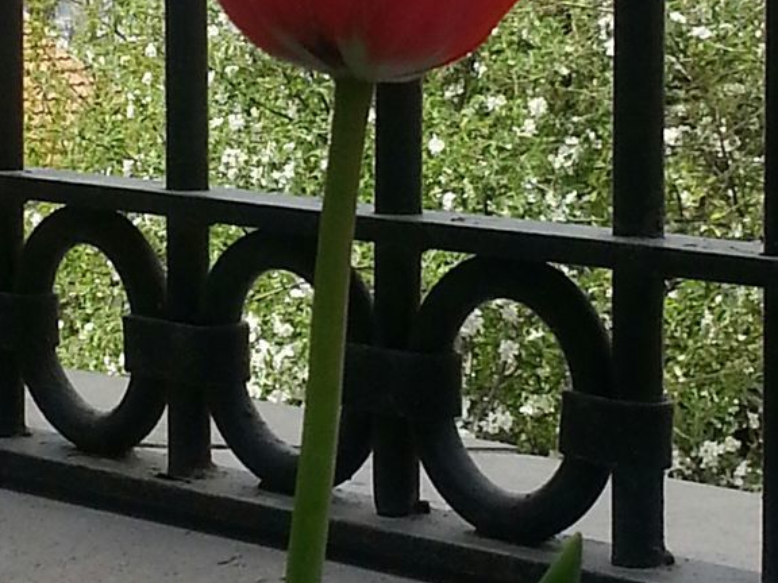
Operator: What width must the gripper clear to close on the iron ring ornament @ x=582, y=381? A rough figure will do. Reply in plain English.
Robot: The breadth of the iron ring ornament @ x=582, y=381 is about 10 centimeters.
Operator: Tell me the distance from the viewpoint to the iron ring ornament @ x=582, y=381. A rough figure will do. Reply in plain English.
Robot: The iron ring ornament @ x=582, y=381 appears at a camera distance of 109 centimeters.
